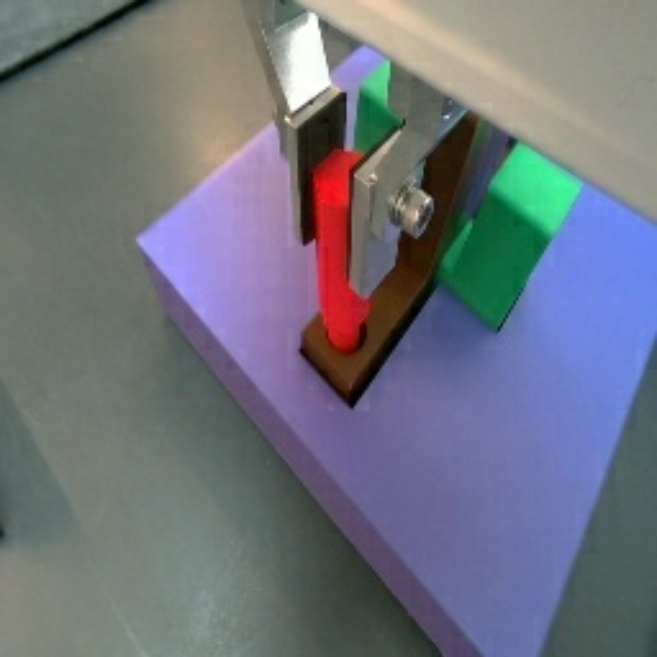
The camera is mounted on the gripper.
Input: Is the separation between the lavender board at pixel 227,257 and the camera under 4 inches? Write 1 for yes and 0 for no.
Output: 0
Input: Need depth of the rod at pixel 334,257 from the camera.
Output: 15.7 centimeters
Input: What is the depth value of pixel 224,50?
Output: 36.9 centimeters
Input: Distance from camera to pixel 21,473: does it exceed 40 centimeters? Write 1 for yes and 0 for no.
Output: 0
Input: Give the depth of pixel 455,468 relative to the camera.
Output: 17.4 centimeters
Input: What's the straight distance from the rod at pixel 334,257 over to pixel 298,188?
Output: 2.4 centimeters
